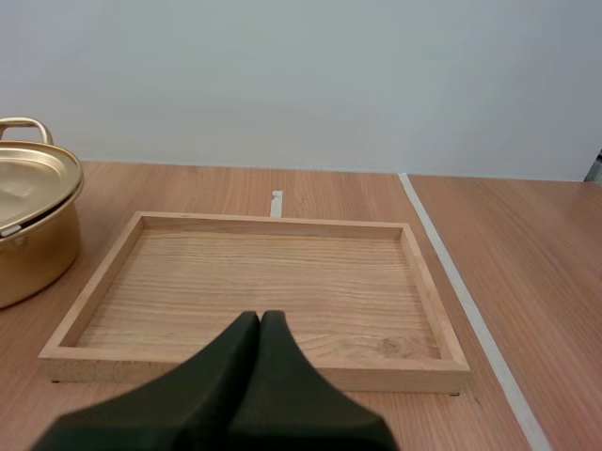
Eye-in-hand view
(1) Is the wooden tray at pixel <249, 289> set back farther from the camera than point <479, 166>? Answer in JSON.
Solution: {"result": false}
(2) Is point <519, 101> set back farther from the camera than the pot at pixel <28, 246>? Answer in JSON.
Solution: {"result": true}
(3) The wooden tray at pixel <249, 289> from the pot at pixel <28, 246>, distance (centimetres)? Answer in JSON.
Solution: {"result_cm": 15.9}
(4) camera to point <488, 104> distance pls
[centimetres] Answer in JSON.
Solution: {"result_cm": 43.3}
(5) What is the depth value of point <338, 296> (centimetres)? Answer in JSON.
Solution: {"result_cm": 28.9}
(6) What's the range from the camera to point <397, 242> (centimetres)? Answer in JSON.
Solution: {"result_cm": 35.0}
